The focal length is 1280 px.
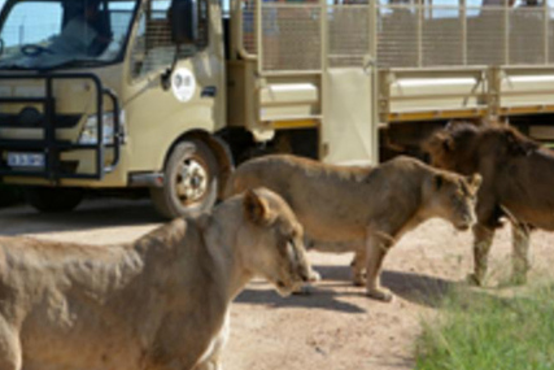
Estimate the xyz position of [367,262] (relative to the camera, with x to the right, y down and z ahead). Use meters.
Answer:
(0.67, 0.58, 9.61)

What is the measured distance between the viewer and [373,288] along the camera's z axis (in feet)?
31.5

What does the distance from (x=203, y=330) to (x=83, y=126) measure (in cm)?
723

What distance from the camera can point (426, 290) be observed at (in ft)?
33.5

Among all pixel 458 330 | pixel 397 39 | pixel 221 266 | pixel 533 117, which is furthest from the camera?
pixel 533 117

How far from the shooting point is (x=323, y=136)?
1398cm

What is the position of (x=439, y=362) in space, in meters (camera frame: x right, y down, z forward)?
(0.91, 0.99, 7.27)

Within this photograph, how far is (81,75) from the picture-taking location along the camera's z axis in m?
11.8

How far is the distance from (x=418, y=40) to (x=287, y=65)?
221 centimetres

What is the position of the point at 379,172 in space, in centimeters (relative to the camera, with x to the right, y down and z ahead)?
(78, -10, 985)

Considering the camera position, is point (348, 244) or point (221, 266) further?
point (348, 244)

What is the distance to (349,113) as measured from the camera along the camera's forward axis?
14.2 m

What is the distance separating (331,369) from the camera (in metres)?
7.69

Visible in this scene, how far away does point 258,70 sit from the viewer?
13.2m

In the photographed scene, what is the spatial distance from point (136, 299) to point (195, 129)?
786 centimetres

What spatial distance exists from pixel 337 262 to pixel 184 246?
605 centimetres

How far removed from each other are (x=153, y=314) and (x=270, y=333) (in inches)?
132

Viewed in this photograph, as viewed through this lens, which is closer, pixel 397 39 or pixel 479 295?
pixel 479 295

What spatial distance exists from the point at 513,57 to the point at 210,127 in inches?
206

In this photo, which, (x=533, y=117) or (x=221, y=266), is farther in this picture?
(x=533, y=117)

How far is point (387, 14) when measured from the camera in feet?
48.4

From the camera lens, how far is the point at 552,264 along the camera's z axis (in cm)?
1053

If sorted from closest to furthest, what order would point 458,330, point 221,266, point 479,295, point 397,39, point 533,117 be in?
point 221,266
point 458,330
point 479,295
point 397,39
point 533,117
